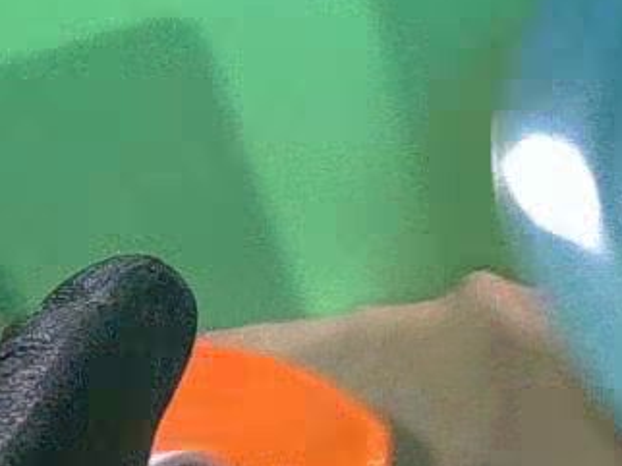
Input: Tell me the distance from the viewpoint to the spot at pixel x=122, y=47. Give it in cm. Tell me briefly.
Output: Measured from the camera, the spot at pixel x=122, y=47 is 39.0cm away.
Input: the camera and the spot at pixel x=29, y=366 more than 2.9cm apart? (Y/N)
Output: Y
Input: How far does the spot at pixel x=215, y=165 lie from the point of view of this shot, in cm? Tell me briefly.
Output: Measured from the camera, the spot at pixel x=215, y=165 is 40.6cm away.
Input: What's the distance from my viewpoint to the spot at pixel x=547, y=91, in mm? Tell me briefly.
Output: The distance from the camera to the spot at pixel x=547, y=91 is 244mm.
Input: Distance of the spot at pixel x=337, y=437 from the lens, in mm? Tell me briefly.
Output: The range from the camera to the spot at pixel x=337, y=437 is 273mm.
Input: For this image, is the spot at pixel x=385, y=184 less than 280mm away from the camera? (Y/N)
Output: N
